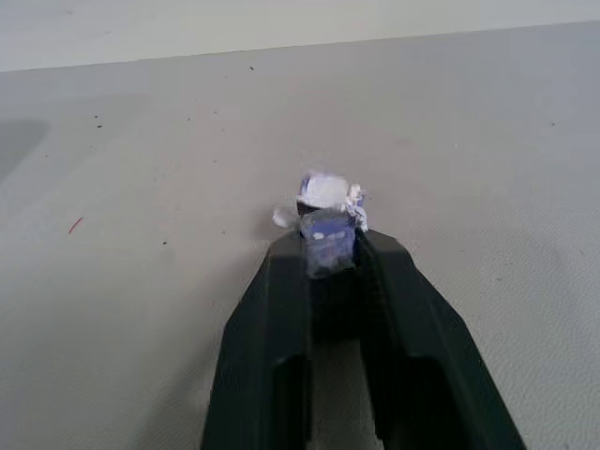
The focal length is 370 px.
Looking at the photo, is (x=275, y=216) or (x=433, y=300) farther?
(x=275, y=216)

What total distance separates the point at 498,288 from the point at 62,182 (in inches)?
6.53

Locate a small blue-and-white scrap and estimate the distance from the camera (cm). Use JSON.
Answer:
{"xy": [323, 226], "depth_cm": 8.8}

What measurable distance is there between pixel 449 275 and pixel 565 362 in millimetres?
33

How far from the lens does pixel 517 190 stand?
0.409 ft

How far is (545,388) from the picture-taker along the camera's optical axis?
0.270ft

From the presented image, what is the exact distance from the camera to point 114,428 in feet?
0.269

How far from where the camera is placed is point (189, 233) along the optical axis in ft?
0.413

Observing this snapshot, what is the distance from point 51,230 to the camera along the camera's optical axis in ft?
0.433

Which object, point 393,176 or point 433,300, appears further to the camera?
point 393,176

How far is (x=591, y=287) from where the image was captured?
99mm

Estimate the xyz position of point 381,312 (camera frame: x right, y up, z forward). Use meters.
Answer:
(0.016, -0.016, 0.067)

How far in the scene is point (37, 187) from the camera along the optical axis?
15.2 cm

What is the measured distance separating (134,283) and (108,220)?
36 mm

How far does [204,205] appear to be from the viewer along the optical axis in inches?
5.32

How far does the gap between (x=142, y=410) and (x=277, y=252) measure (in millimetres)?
49

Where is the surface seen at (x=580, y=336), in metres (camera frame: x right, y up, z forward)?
(0.071, -0.027, 0.090)

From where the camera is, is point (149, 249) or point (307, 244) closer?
point (307, 244)
